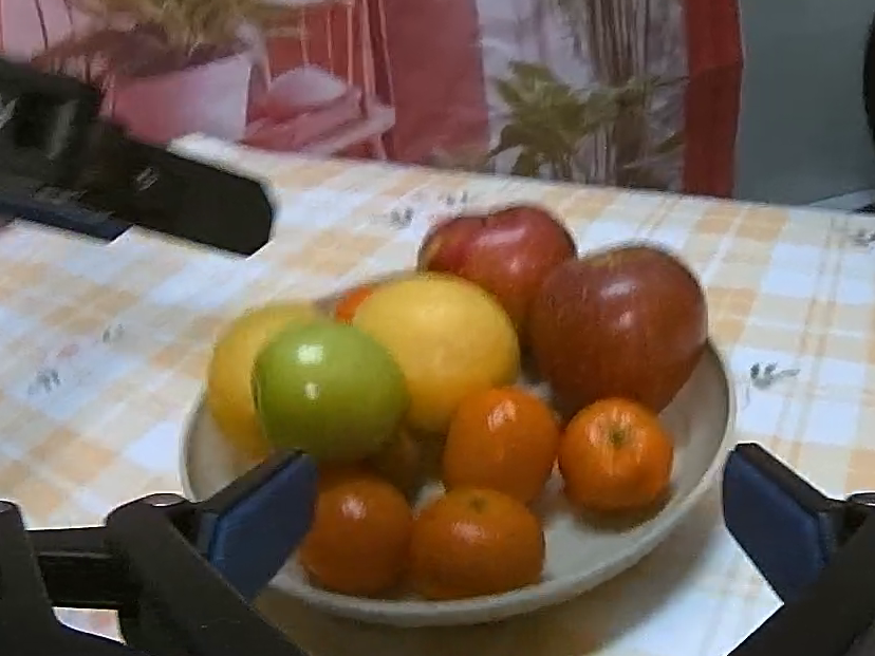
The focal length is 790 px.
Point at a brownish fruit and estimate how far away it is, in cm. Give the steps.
Location: (617, 323)
Endpoints: (528, 325), (707, 329)
Apparent size = sqrt((707 - 528)^2 + (329 - 325)^2) = 179 px
Physical size ≈ 6.2 cm
Depth = focal length * physical size / apparent size = 790 * 6.2 / 179 = 27.4 cm
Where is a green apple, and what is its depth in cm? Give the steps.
Location: (330, 390)
Endpoints: (253, 391), (406, 391)
Apparent size = 406 - 253 = 153 px
Physical size ≈ 4.6 cm
Depth = focal length * physical size / apparent size = 790 * 4.6 / 153 = 23.8 cm
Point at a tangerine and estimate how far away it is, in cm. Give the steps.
Location: (477, 542)
Endpoints: (410, 544), (544, 544)
Apparent size = 544 - 410 = 134 px
Physical size ≈ 3.8 cm
Depth = focal length * physical size / apparent size = 790 * 3.8 / 134 = 22.4 cm
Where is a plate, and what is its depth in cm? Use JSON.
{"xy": [688, 418], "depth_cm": 26.5}
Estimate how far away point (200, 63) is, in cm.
71.5
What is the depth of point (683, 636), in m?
0.204
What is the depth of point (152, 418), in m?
0.317
